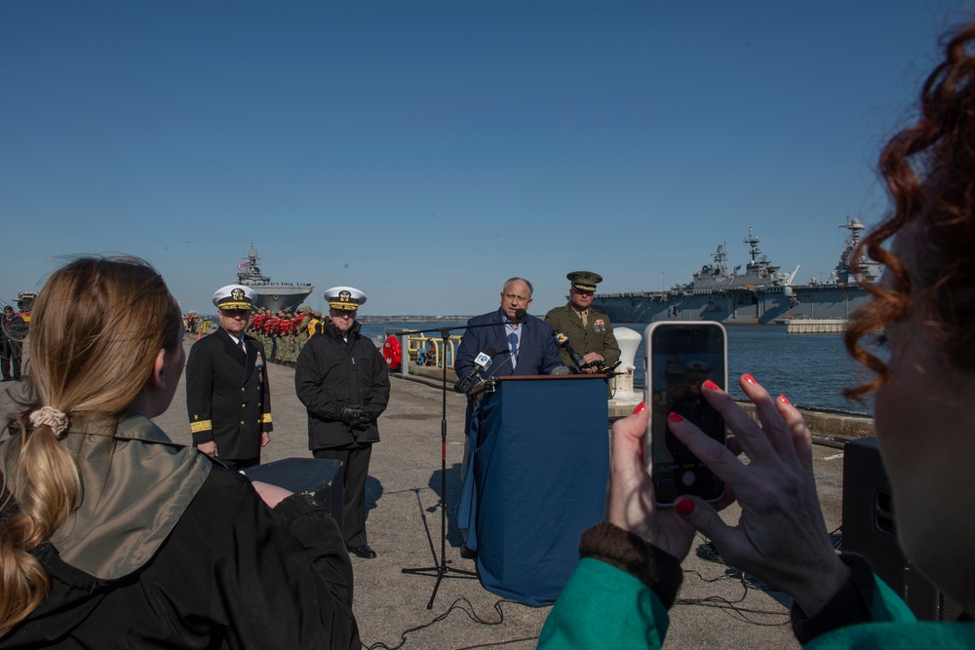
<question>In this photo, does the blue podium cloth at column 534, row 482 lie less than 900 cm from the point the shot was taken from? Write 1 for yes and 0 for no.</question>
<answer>1</answer>
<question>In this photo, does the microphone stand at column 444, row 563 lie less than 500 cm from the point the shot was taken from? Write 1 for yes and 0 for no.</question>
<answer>1</answer>
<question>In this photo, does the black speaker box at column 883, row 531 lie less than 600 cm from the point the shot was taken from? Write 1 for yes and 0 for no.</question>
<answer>1</answer>
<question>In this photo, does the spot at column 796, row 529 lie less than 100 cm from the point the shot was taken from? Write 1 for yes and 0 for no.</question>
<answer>0</answer>
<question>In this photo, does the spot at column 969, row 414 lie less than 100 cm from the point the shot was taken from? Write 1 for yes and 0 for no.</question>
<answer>0</answer>
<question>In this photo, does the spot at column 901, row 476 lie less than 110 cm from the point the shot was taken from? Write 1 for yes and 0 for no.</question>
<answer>0</answer>
